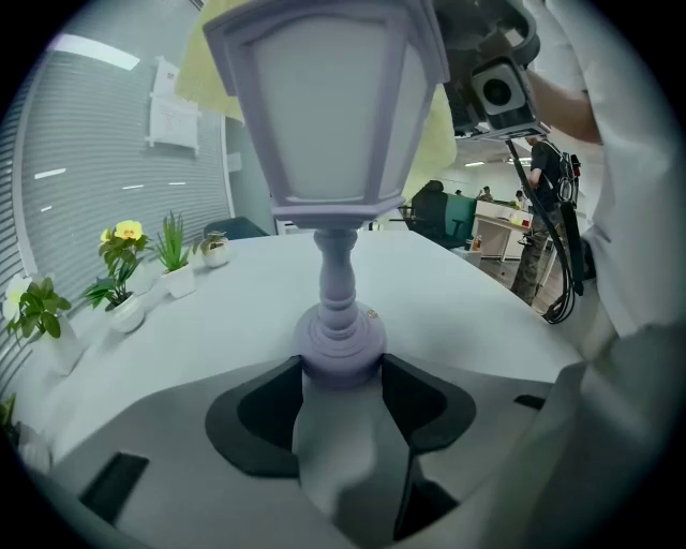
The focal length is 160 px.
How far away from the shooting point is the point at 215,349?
0.123 m

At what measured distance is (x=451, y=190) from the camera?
113.27 inches

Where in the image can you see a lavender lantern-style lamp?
(328, 108)

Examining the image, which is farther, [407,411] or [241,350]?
[241,350]

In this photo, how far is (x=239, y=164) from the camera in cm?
147.6

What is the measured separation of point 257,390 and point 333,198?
93 millimetres

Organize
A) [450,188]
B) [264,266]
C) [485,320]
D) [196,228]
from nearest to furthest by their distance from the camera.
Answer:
[485,320]
[264,266]
[196,228]
[450,188]

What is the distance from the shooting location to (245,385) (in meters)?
0.061

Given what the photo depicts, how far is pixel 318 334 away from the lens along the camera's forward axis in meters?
0.105

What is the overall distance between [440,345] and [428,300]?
0.071 m

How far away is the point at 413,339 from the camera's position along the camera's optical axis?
13.7cm

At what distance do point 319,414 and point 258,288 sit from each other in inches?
7.49

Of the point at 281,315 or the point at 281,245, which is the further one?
the point at 281,245

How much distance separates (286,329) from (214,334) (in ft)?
0.266

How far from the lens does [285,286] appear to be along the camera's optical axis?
0.745 ft

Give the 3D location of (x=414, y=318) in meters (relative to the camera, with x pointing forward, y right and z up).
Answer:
(0.161, 0.077, -0.047)

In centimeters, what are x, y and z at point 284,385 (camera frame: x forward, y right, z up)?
(8.1, -3.4, -6.5)

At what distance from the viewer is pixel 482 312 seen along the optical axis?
0.159 metres
